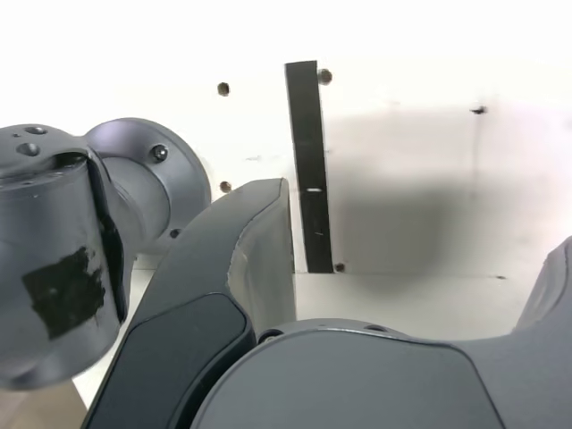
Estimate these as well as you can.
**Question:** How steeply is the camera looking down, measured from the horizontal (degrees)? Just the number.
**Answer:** 62

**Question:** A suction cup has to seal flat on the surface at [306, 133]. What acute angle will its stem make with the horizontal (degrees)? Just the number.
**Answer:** 90

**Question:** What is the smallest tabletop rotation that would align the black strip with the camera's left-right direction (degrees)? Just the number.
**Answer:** 83

